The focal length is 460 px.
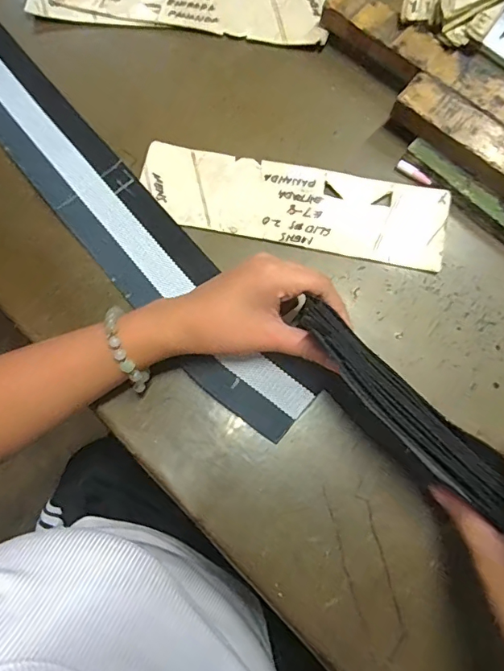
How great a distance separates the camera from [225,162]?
16.49 inches

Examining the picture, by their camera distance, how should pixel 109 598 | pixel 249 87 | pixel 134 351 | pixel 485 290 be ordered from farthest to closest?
pixel 249 87 → pixel 485 290 → pixel 134 351 → pixel 109 598

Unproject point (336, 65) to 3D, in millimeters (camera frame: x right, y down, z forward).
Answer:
(83, -264, 442)

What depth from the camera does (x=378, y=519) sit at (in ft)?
1.16

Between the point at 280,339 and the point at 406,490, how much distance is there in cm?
15.2

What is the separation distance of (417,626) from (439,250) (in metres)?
0.29

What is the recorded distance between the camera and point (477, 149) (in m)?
0.38

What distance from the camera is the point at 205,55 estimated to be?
0.45 meters

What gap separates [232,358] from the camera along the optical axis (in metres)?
0.35

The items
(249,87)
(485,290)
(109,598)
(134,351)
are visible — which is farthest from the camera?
(249,87)

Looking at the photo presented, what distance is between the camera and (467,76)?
1.292ft

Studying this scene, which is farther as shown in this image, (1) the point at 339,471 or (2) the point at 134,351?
(1) the point at 339,471

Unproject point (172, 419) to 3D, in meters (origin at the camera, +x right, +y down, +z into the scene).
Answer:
(-0.063, 0.066, 0.370)

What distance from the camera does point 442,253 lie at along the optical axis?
0.40m

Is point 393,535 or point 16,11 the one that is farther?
point 16,11

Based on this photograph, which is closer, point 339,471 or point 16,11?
point 339,471

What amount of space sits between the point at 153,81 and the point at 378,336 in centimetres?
32.9

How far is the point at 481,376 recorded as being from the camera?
1.247 feet

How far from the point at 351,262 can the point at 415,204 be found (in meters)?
0.08

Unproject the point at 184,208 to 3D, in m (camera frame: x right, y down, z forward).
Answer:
(-0.060, -0.113, 0.407)

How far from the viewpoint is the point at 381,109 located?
42.9 centimetres

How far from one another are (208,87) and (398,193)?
213 millimetres

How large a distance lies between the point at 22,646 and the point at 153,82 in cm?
45.4
